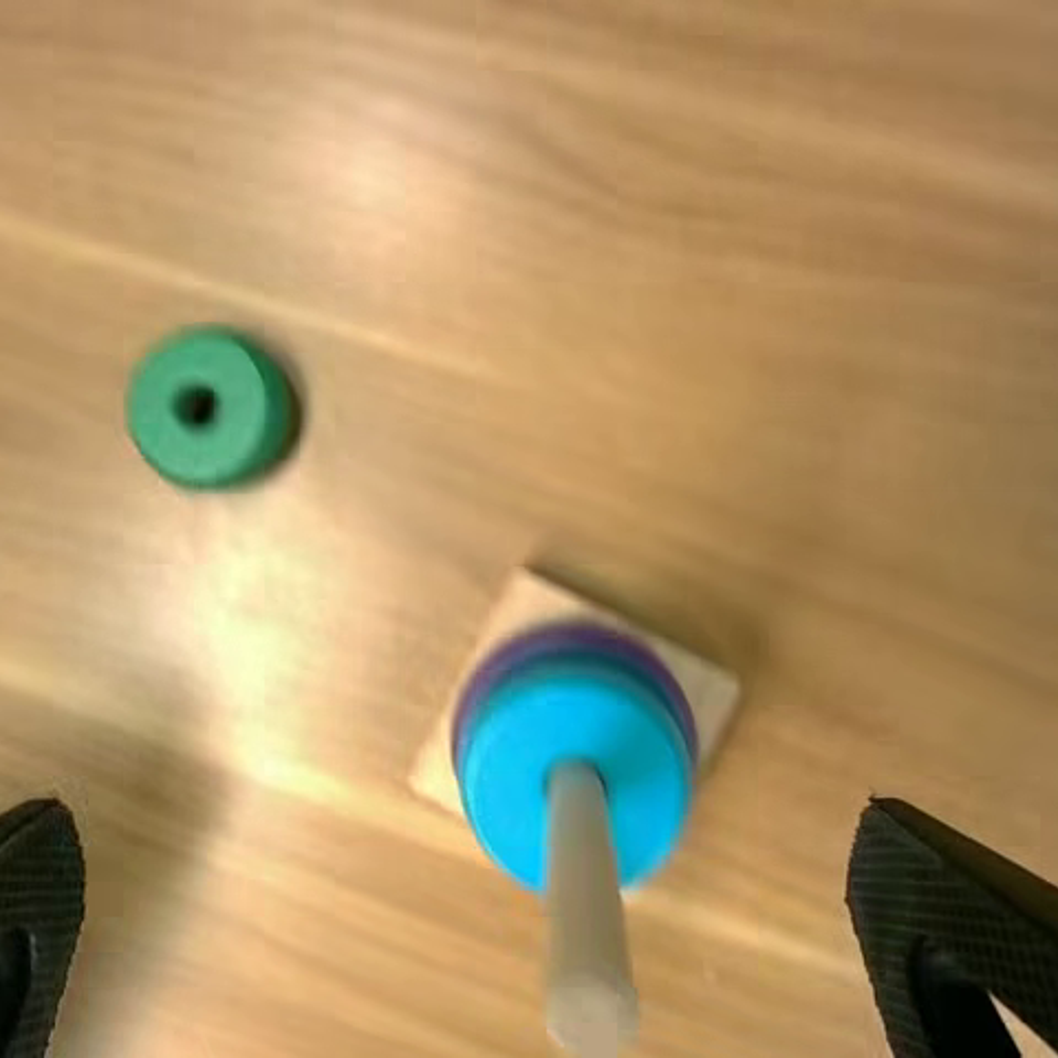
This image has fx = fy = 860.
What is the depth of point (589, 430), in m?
0.301
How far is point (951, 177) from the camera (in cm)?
28.5
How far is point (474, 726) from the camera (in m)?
0.251
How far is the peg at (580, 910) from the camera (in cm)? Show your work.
True span ≈ 1.4 cm
Endpoints: (547, 910), (622, 910)
Span in the image = 622 − 547 = 75 px
Depth = focal length × true span ÷ span in the image = 860 × 1.4 ÷ 75 = 16.1 cm
